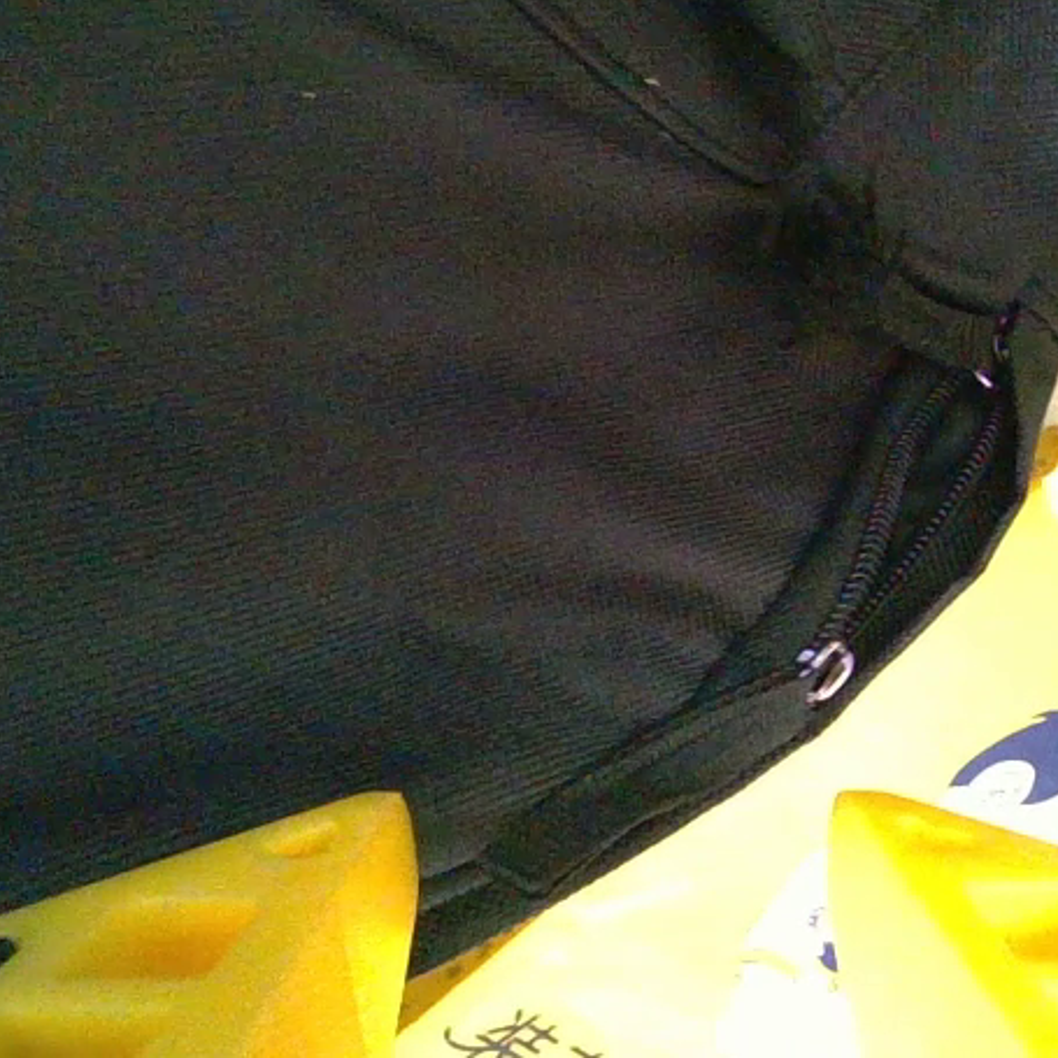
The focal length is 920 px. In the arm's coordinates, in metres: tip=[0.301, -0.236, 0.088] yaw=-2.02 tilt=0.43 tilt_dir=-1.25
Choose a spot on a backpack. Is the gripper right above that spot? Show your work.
Backpack: pixel (461, 377)
Spot straight below the gripper: (519, 669)
Offset right in the picture: about -0.006 m
Offset up in the picture: about 0.045 m
Picture right, in the arm's axes = (cos(yaw), sin(yaw)) = (cos(-2.02), sin(-2.02)) = (-0.434, -0.901)
Picture up, in the arm's axes = (-sin(yaw), cos(yaw)) = (0.901, -0.434)
Move = offset right * picture right + offset up * picture up = -0.006 * (-0.434, -0.901) + 0.045 * (0.901, -0.434) = (0.043, -0.014) m
Goal = tip + move = (0.301, -0.236) + (0.043, -0.014) = (0.344, -0.250) m
Distance to move = sqrt(0.043^2 + (-0.014)^2) = 0.045 m
Lined up (within 0.02 m)? 0.045 >= 0.02, so no
